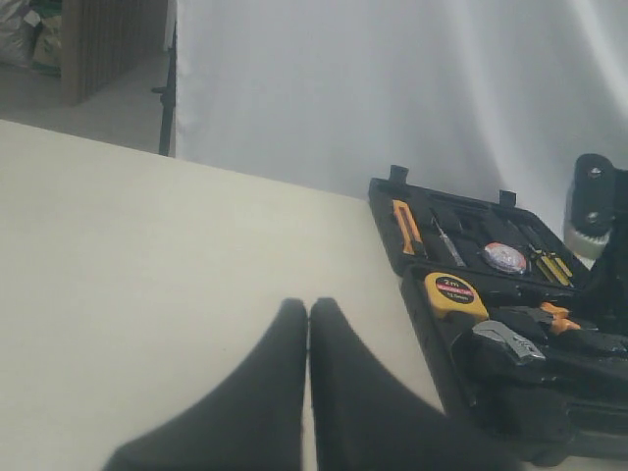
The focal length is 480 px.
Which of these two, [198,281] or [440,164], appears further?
[440,164]

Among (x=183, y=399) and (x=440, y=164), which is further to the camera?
(x=440, y=164)

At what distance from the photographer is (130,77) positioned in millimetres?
2710

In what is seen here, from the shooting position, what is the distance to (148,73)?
112.67 inches

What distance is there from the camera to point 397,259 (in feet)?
1.63

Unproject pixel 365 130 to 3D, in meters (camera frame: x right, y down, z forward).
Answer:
(0.074, -0.117, 0.673)

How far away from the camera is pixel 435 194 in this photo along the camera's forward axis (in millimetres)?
654

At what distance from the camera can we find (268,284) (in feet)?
1.43

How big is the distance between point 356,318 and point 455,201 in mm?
295

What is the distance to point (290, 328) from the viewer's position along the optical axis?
99mm

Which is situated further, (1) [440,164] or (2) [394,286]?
(1) [440,164]

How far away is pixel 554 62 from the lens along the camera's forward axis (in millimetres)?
621

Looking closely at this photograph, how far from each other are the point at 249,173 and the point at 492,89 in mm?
354

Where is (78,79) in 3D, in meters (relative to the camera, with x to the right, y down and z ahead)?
(-1.038, -0.593, 2.162)

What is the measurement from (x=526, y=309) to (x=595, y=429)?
10.8 centimetres

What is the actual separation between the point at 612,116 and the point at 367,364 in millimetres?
683

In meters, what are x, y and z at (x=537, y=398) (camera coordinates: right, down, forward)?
(0.149, 0.123, 0.324)

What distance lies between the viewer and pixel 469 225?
1.955ft

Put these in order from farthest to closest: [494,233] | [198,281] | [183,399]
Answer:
1. [494,233]
2. [198,281]
3. [183,399]

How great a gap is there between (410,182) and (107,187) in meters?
0.40

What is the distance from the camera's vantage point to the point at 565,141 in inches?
26.09

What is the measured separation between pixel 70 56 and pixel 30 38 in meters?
0.34

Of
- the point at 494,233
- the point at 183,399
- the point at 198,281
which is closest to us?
the point at 183,399
